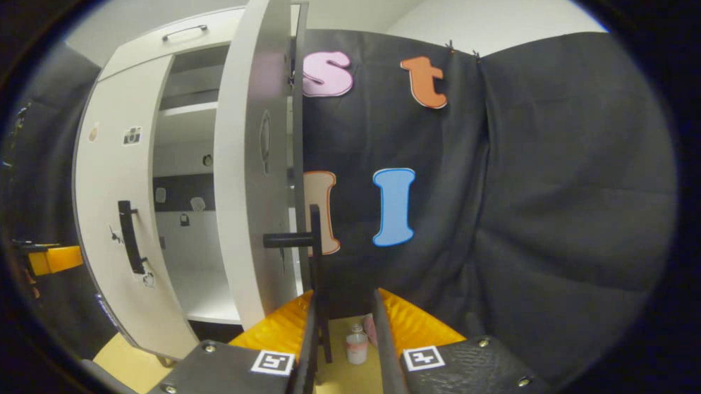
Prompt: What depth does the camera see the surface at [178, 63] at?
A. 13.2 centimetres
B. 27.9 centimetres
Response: B. 27.9 centimetres

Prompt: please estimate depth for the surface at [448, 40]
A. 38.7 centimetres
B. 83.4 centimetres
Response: B. 83.4 centimetres

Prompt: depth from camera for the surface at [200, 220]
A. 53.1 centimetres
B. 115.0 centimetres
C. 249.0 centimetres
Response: A. 53.1 centimetres

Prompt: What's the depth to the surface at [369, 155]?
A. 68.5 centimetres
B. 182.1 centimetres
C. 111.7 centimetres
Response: A. 68.5 centimetres

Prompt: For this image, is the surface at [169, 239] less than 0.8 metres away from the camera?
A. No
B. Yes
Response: B. Yes

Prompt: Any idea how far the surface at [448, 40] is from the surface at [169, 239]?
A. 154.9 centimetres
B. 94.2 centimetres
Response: A. 154.9 centimetres

